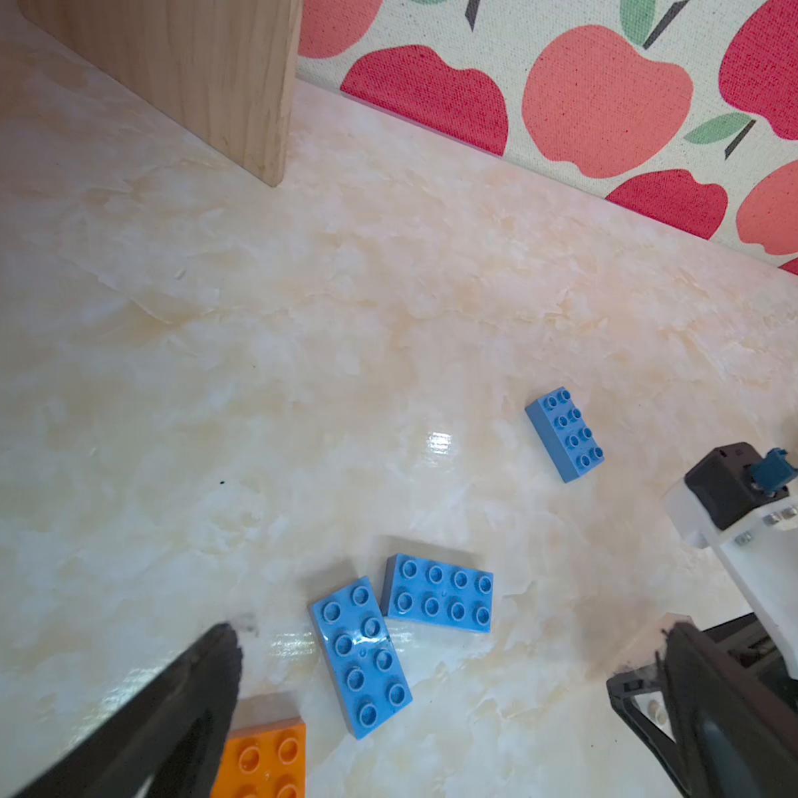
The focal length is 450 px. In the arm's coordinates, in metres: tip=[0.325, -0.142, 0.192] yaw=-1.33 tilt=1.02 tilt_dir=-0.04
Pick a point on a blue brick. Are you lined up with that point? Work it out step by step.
Blue brick: at (372, 688)
Where the gripper would land if lowered straight down: (326, 644)
Offset right in the image ≈ 0.025 m
Offset up in the image ≈ -0.020 m
Image right, in the arm's axes = (cos(yaw), sin(yaw)) = (cos(-1.33), sin(-1.33)) = (0.238, -0.971)
Image up, in the arm's axes = (-sin(yaw), cos(yaw)) = (0.971, 0.238)
Move = offset right * image right + offset up * image up = 0.025 * (0.238, -0.971) + (-0.020) * (0.971, 0.238) = (-0.013, -0.029) m
Goal = tip + move = (0.325, -0.142) + (-0.013, -0.029) = (0.312, -0.171) m
Distance to move = sqrt((-0.013)^2 + (-0.029)^2) = 0.032 m
Lined up (within 0.02 m)? 0.032 >= 0.02, so no
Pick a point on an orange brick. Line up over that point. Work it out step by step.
Orange brick: at (261, 763)
Where the gripper would land if lowered straight down: (326, 644)
Offset right in the image ≈ -0.023 m
Offset up in the image ≈ -0.044 m
Image right, in the arm's axes = (cos(yaw), sin(yaw)) = (cos(-1.33), sin(-1.33)) = (0.238, -0.971)
Image up, in the arm's axes = (-sin(yaw), cos(yaw)) = (0.971, 0.238)
Move = offset right * image right + offset up * image up = -0.023 * (0.238, -0.971) + (-0.044) * (0.971, 0.238) = (-0.048, 0.012) m
Goal = tip + move = (0.325, -0.142) + (-0.048, 0.012) = (0.277, -0.130) m
Distance to move = sqrt((-0.048)^2 + 0.012^2) = 0.049 m
Already lined up (within 0.02 m)? 0.049 >= 0.02, so no
